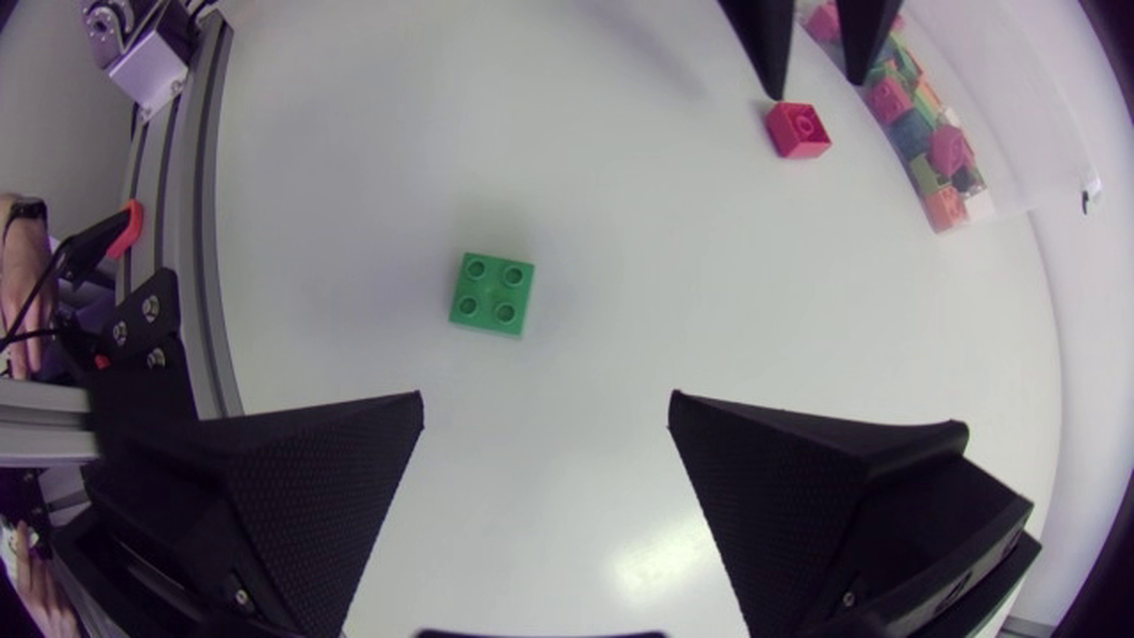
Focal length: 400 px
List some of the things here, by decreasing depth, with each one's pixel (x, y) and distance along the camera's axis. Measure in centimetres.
- colorful toy brick: [823, 25]; 22.9 cm
- colorful toy brick: [794, 130]; 19.7 cm
- green toy brick: [491, 293]; 16.9 cm

